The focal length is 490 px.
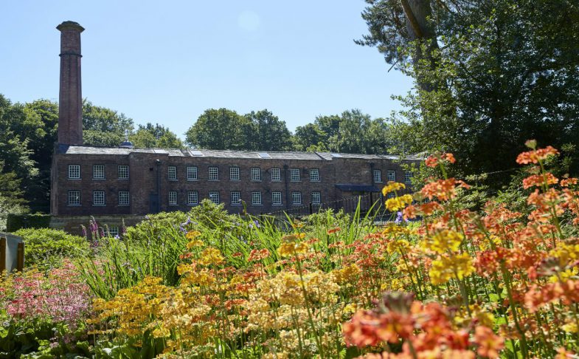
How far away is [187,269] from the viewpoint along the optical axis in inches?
123

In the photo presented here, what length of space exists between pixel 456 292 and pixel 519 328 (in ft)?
3.74

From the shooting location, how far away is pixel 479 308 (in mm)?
1622

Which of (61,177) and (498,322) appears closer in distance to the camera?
(498,322)

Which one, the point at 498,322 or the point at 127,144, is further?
the point at 127,144

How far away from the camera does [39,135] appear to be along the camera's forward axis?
51750mm

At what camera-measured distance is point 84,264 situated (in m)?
6.88

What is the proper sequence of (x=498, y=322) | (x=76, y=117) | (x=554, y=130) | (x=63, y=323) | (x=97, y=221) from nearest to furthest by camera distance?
(x=498, y=322) < (x=63, y=323) < (x=554, y=130) < (x=97, y=221) < (x=76, y=117)

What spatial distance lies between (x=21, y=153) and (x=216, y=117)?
26179 millimetres

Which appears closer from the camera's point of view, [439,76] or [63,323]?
[63,323]

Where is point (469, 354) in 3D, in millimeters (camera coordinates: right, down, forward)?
(290, 282, 783)

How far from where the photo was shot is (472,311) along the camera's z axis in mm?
1597

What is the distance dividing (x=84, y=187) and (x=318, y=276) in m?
40.0

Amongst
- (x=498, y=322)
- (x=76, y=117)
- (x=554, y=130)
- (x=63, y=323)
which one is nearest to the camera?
(x=498, y=322)

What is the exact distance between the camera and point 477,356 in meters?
1.83

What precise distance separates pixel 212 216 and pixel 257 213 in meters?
30.0

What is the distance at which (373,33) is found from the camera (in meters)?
20.1

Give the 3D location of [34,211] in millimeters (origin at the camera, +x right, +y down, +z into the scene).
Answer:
(-24288, 3054, 46188)

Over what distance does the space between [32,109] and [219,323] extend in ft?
195

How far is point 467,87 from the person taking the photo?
14.8 m

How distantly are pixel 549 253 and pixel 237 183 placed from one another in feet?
136

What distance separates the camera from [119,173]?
39.9 meters

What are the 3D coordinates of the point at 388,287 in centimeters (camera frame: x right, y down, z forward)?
(67, 73, 329)
